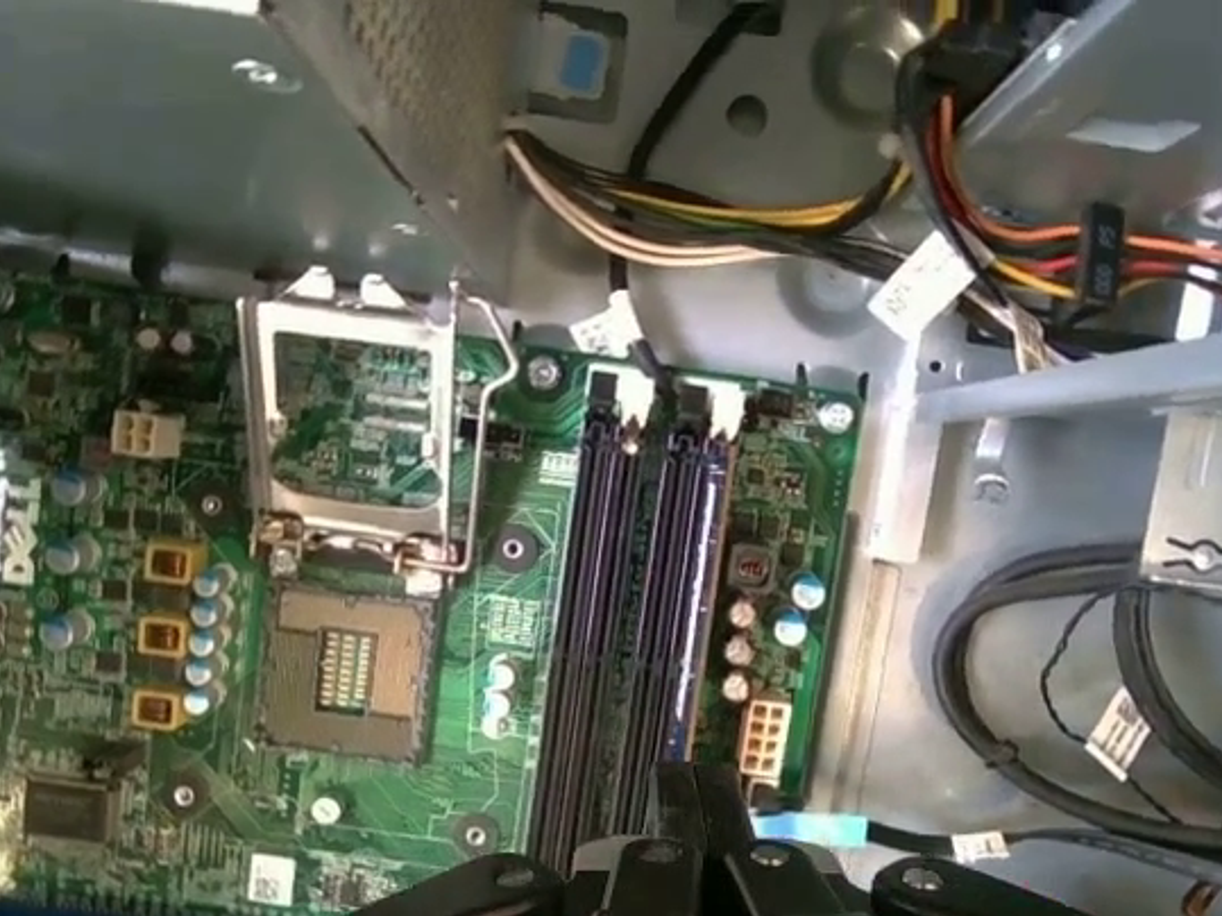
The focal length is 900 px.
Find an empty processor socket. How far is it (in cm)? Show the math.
Position in the image: (348, 667)
Opposite edges: (265, 664), (427, 683)
Size in pixels = √((427 − 265)² + (683 − 664)²) = 163 px
Actual size ≈ 4.1 cm
Distance = focal length × actual size ÷ size in pixels = 900 × 4.1 ÷ 163 = 22.6 cm
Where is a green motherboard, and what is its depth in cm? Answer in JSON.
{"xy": [109, 749], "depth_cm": 22.5}
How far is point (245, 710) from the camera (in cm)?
22.6
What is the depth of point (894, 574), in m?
0.240
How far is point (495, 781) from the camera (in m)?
0.229
